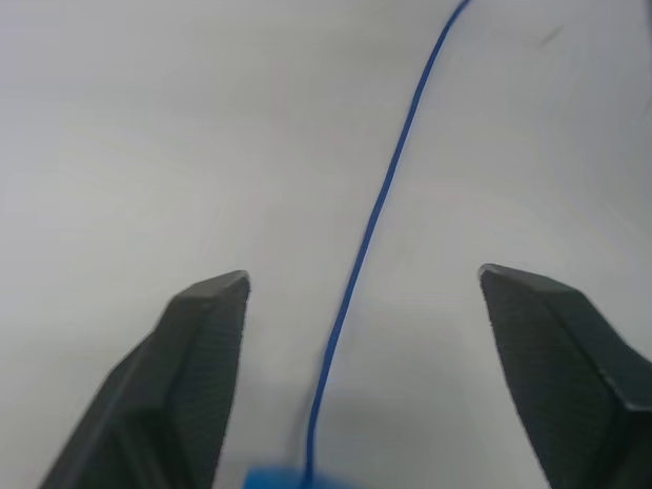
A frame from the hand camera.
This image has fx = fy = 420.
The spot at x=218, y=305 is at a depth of 7.6 centimetres.
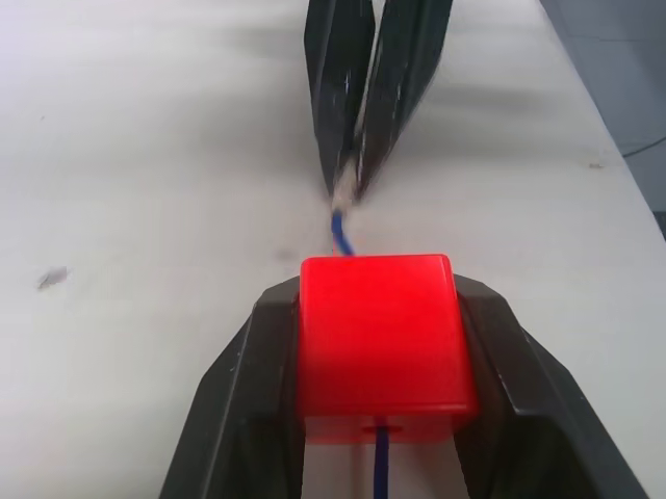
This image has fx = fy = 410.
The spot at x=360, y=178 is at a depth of 11.2 centimetres.
